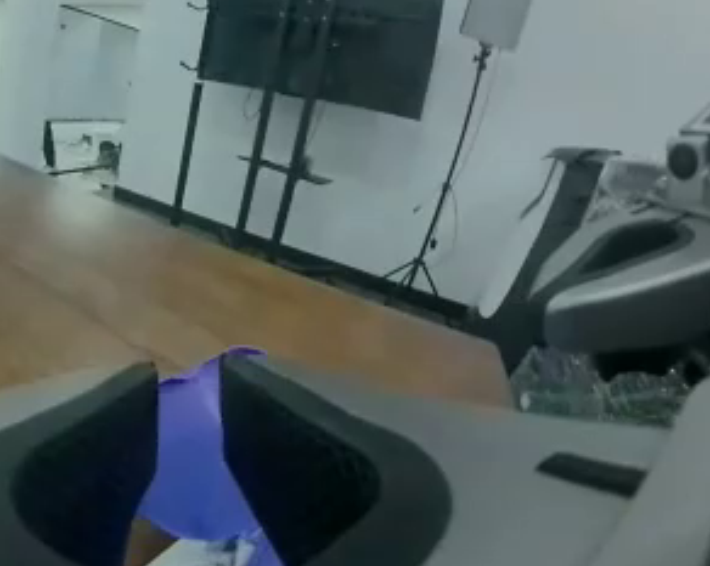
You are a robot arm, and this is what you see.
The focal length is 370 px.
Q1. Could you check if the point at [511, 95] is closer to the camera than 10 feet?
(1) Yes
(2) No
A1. 1

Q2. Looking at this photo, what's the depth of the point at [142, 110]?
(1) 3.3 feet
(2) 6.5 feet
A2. 2

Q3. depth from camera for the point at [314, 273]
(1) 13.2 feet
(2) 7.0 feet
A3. 2

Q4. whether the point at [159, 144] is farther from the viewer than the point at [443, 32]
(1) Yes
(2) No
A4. 1

